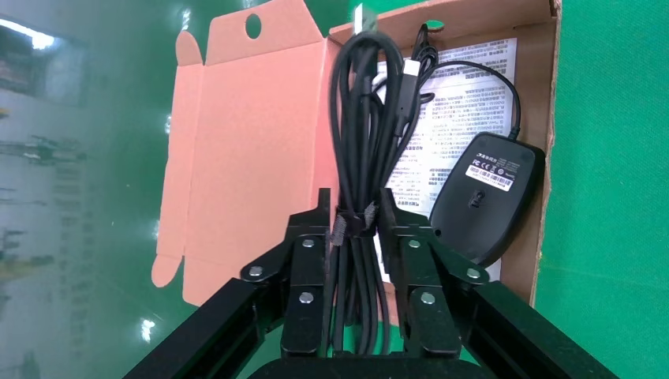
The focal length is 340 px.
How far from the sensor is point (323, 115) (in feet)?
1.090

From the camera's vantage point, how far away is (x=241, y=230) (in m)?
0.371

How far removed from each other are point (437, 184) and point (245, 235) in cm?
20.4

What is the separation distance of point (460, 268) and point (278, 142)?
27.0 cm

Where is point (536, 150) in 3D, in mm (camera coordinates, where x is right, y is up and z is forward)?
(144, 31, 244)

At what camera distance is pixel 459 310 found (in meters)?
0.108

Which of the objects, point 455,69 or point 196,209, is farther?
point 196,209

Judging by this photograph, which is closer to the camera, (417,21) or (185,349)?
(185,349)

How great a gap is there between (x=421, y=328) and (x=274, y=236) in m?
0.275

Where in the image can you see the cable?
[362, 151]

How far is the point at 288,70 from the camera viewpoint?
0.350 m

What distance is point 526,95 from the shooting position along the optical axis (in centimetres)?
26.5

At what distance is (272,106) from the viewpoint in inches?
14.11

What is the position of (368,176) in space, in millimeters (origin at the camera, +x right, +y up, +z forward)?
(15, 8, 156)

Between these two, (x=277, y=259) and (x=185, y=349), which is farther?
(x=277, y=259)

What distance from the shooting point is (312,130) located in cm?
32.9

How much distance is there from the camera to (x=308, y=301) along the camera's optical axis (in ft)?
0.302

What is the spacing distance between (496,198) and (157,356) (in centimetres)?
23.3
